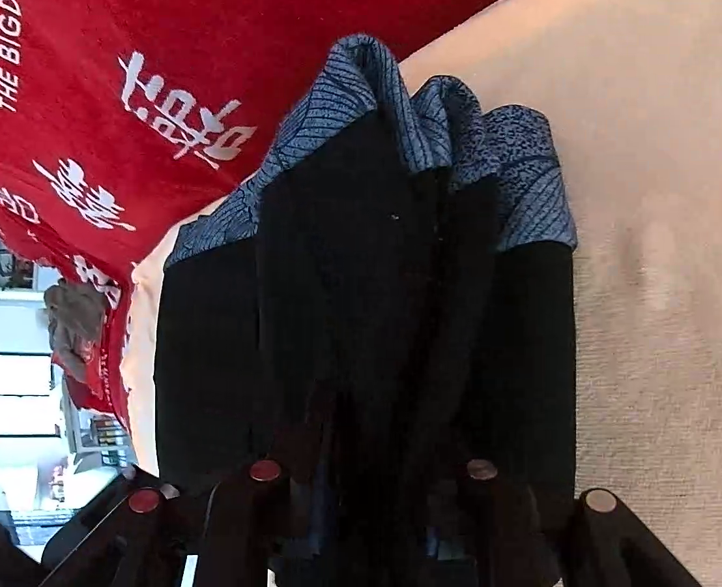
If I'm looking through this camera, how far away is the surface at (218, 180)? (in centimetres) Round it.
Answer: 40 cm
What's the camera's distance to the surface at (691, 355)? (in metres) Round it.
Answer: 0.08 m
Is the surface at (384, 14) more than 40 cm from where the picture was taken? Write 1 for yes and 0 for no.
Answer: 0
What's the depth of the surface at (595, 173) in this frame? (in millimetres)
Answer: 112 mm
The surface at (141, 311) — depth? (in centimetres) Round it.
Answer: 65 cm
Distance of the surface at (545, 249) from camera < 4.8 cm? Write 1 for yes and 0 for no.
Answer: 0
